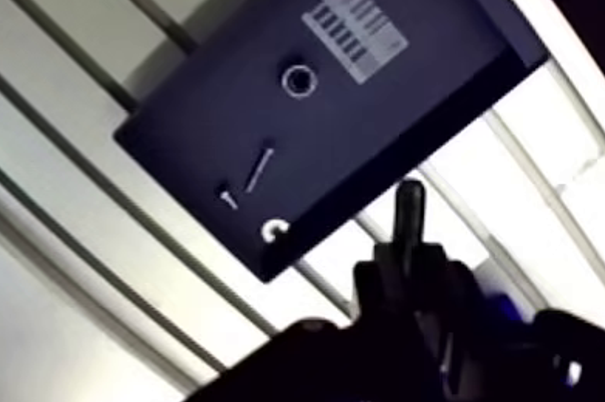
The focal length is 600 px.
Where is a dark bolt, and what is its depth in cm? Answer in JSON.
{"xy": [409, 214], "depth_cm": 17.4}
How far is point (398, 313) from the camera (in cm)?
13.4
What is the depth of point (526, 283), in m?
0.39
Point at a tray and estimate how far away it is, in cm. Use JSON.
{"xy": [424, 57], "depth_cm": 31.7}
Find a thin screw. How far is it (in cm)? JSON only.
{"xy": [256, 170], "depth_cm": 34.0}
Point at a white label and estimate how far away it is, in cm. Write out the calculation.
Location: (359, 25)
Endpoints: (329, 52), (380, 8)
Span in pixels = √((380 − 329)² + (52 − 8)²) = 67 px
Actual span ≈ 3.7 cm
Distance from the camera = focal length × actual span / span in pixels = 600 × 3.7 / 67 = 33.1 cm
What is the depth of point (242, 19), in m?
0.29
